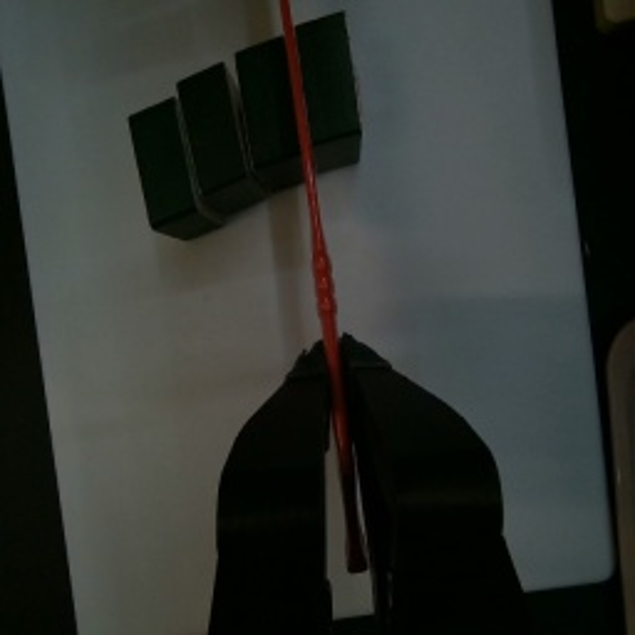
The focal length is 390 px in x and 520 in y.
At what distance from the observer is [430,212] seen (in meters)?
0.159

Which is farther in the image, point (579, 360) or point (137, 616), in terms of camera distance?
point (137, 616)

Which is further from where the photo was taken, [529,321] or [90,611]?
[90,611]

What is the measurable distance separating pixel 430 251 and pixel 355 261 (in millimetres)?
31

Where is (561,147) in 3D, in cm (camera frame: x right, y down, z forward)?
(9.7, -5.1, 15.4)

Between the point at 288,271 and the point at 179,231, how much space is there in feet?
0.147

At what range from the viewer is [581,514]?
16.2cm

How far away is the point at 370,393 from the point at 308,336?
0.069 m

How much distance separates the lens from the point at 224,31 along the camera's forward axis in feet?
0.526

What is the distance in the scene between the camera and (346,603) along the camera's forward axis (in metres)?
0.172

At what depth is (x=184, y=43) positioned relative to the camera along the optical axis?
0.162 meters

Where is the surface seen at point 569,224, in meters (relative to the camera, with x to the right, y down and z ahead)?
(0.101, -0.028, 0.155)

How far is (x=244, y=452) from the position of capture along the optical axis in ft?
0.258

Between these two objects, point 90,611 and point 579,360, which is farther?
point 90,611

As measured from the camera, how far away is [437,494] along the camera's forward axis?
71mm

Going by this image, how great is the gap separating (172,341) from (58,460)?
0.230ft

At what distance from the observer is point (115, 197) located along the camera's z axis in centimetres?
16.8

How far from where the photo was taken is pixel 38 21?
16.6 centimetres

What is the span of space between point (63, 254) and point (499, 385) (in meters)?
0.194

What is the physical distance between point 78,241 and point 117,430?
0.065 m

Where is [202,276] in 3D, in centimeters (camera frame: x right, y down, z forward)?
(-5.1, -1.3, 16.7)
